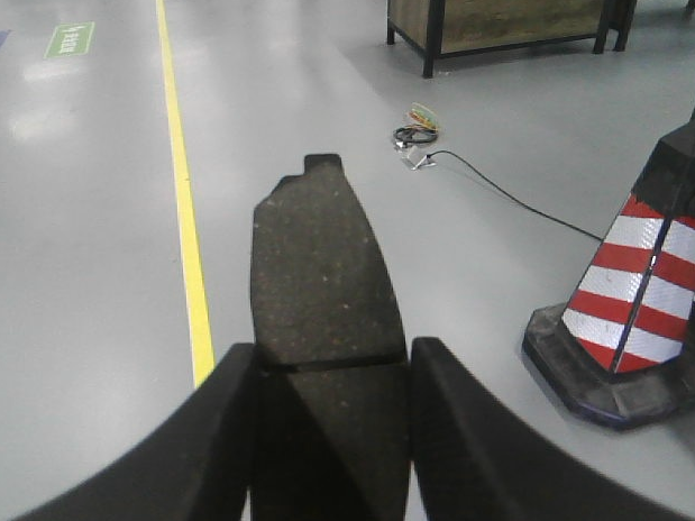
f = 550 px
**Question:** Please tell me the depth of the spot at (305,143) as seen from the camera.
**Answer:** Roughly 94.0 in.

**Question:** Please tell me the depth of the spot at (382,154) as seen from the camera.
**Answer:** Roughly 90.1 in.

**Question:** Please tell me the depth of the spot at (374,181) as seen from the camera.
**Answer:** Roughly 83.8 in.

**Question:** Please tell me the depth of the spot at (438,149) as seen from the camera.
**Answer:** Roughly 91.0 in.

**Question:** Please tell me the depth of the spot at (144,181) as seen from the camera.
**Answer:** Roughly 85.3 in.

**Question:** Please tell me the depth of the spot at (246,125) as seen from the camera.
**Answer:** Roughly 100.3 in.

